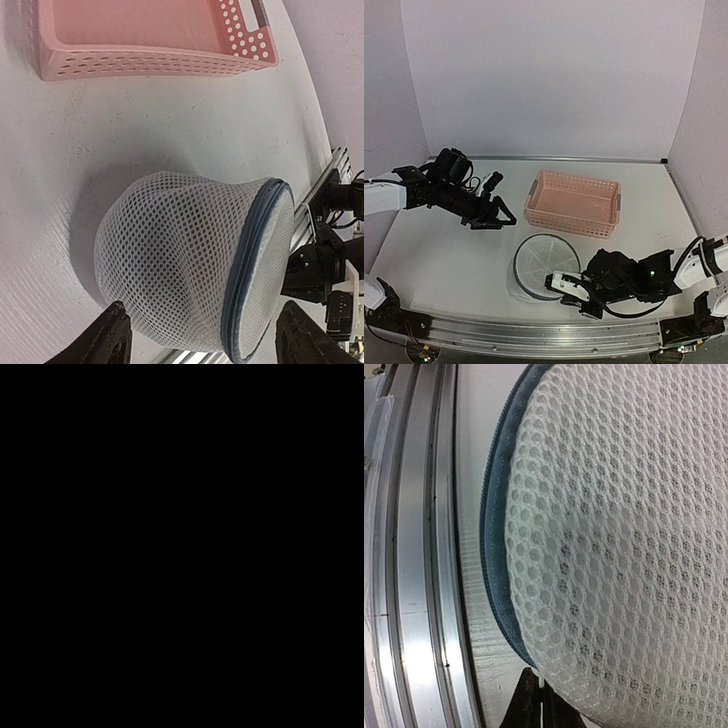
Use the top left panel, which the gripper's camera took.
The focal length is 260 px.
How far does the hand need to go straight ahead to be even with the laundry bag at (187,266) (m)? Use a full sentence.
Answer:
In the pointing direction, the distance still to close between the jaws and the laundry bag at (187,266) is 0.063 m.
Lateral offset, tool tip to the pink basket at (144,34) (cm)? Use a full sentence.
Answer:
The left/right gap between the gripper fingers and the pink basket at (144,34) measures 7.4 cm left.
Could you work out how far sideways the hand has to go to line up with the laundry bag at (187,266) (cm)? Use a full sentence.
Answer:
I need to move sideways to line up with the laundry bag at (187,266), and the move is 1.2 cm left.
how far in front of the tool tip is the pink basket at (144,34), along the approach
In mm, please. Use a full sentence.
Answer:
The forward offset of the pink basket at (144,34) from the gripper's fingertips along the tool axis is 263 mm.
